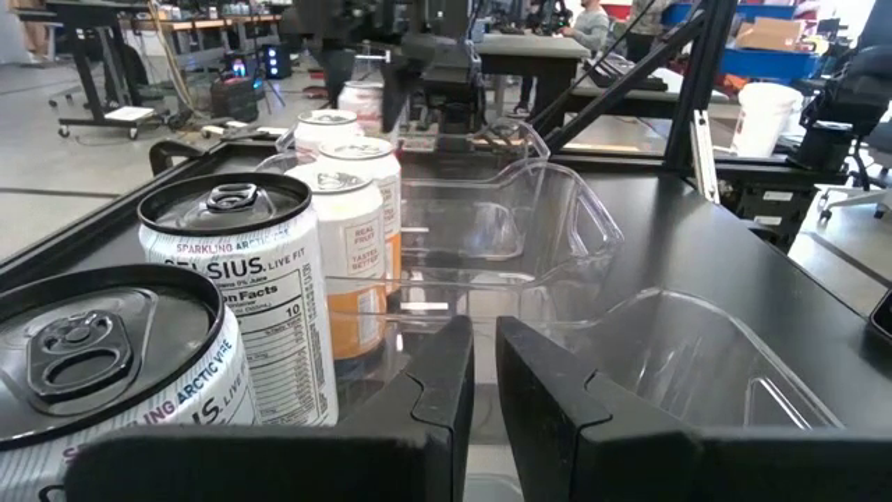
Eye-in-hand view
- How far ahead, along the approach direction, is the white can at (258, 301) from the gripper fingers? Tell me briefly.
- Roughly 37 millimeters.
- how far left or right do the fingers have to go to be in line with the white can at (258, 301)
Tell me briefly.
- Should be 73 millimeters left.
